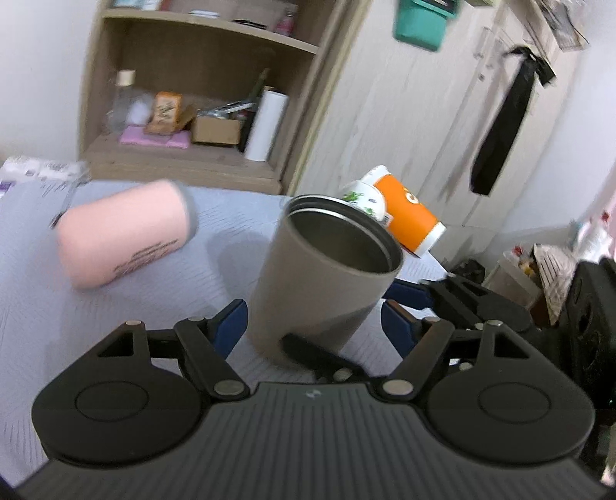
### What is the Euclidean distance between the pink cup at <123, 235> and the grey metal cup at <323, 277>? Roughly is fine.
14 cm.

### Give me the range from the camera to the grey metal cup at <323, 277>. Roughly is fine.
13 cm.

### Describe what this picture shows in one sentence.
A black robot gripper is at a metallic cup on a light table, with a pink cup, an orange and white object and a wooden shelf behind it.

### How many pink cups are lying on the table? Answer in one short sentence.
There is one pink cup lying on the table.

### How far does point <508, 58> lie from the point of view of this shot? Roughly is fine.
58 cm.

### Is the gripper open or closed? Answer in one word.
Open

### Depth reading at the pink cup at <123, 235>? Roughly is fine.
17 cm.

